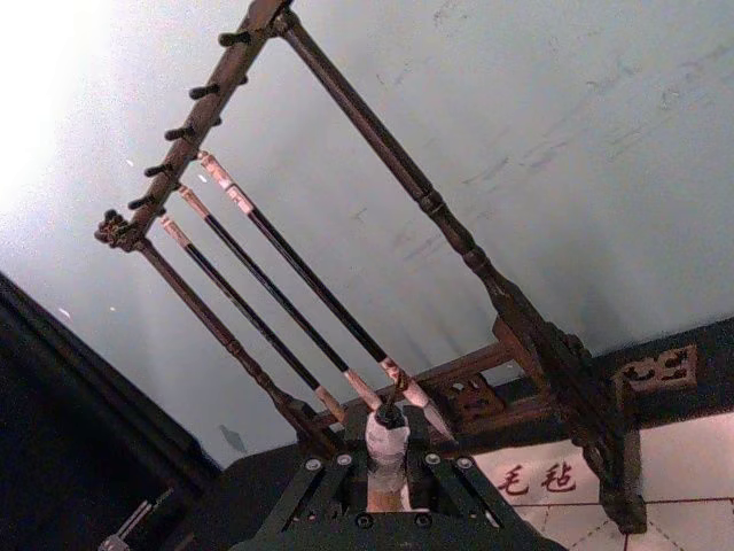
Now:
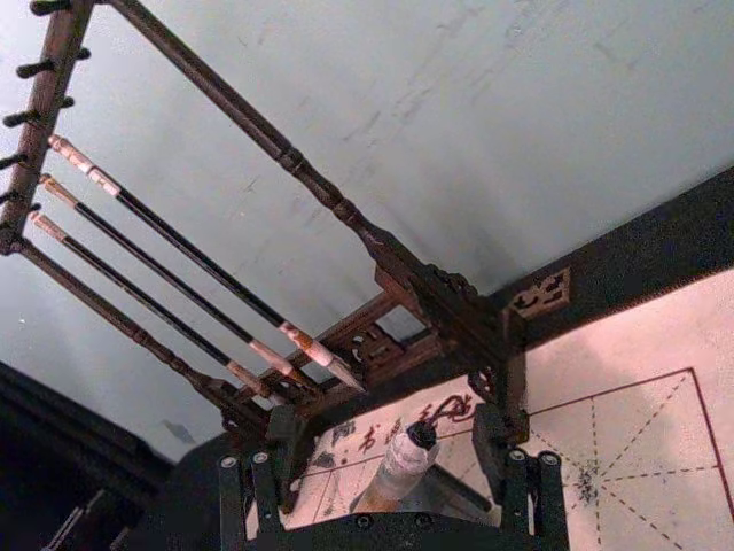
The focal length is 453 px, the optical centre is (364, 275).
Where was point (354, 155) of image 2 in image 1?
[472, 199]
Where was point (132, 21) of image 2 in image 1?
[303, 56]
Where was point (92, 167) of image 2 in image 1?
[231, 184]
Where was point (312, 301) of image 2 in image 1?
[397, 335]
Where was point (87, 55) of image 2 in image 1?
[245, 81]
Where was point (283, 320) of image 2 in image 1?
[385, 356]
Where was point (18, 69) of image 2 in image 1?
[192, 91]
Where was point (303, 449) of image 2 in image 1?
hidden
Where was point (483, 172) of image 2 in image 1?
[608, 232]
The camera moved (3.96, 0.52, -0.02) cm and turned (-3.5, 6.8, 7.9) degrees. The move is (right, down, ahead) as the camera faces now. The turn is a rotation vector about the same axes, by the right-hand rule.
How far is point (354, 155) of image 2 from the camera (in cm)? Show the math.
Same point in image 1: (472, 199)
Lens distortion: small
With the camera's turn undone = (472, 199) rotated by (3.5, -6.8, -7.9) degrees = (404, 162)
Parallax in x = 404 - 354 = 50 px
Pixels from centre = 404 - 364 = 40 px
Depth = (focal length * move right - pixels from centre * move ahead) / parallax = (453 * 3.96 - 40 * (-0.02)) / 50 = (1793.88 - (-0.8)) / 50 = 1794.68 / 50 = 35.9 cm
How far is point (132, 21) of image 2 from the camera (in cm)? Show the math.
Same point in image 1: (303, 56)
Lens distortion: small
With the camera's turn undone = (303, 56) rotated by (3.5, -6.8, -7.9) degrees = (211, 29)
Parallax in x = 211 - 132 = 79 px
Pixels from centre = 211 - 364 = -153 px
Depth = (focal length * move right - pixels from centre * move ahead) / parallax = (453 * 3.96 - (-153) * (-0.02)) / 79 = (1793.88 - 3.06) / 79 = 1790.82 / 79 = 22.7 cm
